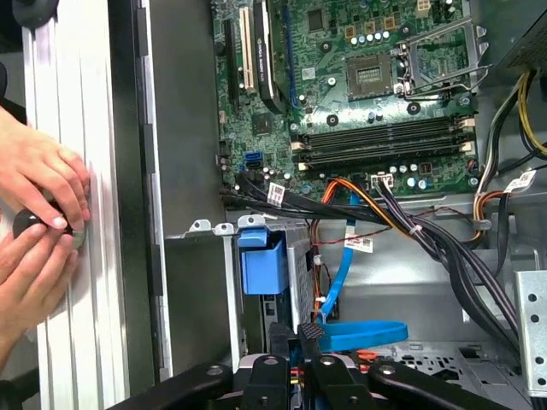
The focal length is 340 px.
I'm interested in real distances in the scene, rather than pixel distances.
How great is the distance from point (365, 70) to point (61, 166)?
36.1 cm

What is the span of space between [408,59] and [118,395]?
0.495 m

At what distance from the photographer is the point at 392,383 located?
10.3cm

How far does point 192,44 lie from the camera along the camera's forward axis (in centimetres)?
30.7

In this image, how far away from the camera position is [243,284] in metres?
0.209

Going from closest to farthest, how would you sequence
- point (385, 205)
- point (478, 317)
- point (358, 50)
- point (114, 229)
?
point (478, 317) < point (385, 205) < point (358, 50) < point (114, 229)

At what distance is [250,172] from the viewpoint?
326mm

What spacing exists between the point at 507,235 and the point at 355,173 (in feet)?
0.403

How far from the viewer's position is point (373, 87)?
321 millimetres

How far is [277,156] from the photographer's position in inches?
13.62

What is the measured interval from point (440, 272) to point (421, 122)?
0.142 m

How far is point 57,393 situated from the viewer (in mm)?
438

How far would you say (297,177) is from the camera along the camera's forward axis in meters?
0.340

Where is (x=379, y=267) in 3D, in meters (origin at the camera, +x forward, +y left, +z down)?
(0.335, -0.106, 0.058)

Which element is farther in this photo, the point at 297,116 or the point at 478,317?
the point at 297,116

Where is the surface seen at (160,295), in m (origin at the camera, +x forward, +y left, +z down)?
(0.208, 0.068, 0.054)

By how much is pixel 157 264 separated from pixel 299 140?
0.591ft

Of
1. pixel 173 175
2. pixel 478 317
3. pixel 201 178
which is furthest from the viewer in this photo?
pixel 201 178

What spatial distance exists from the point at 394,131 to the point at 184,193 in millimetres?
196

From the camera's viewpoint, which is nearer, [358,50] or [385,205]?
[385,205]

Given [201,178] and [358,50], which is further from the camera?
[358,50]

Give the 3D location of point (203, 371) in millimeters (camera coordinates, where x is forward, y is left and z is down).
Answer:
(106, 21, 51)

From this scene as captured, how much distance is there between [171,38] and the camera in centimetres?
25.4
